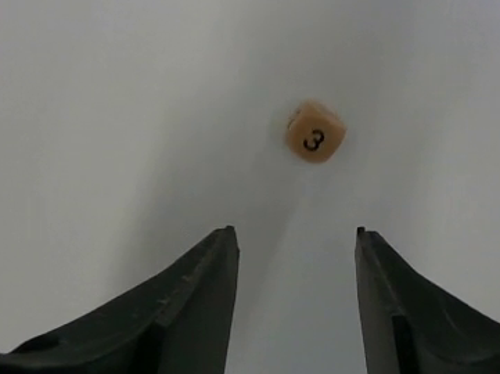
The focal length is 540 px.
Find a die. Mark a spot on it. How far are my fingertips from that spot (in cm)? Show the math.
Where the fingertips would meet: pixel (293, 243), depth ~ 14.9 cm
Die: pixel (315, 133), depth ~ 16.9 cm
Ahead = object depth - fingertip depth = 16.9 - 14.9 = 2.0 cm
Right of the fingertips ~ 0.6 cm
Down from the fingertips ~ -3.1 cm
Total distance = sqrt(ahead**2 + right**2 + down**2) = sqrt(2.0**2 + 0.6**2 + (-3.1)**2) = 3.7 cm
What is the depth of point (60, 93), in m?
0.177
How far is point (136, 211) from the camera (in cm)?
19.3
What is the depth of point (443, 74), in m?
0.179
